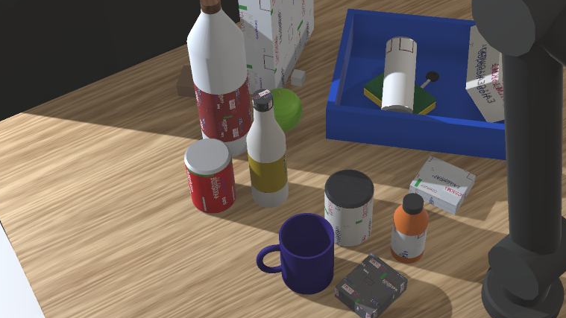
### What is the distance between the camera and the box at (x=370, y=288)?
It's about 1.25 metres away.

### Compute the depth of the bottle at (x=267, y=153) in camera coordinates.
1.29 metres.

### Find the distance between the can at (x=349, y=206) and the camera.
Approximately 1.25 metres.

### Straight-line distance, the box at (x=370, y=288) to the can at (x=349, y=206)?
Around 0.12 metres, point to point.

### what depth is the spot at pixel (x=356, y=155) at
It's 1.46 metres away.

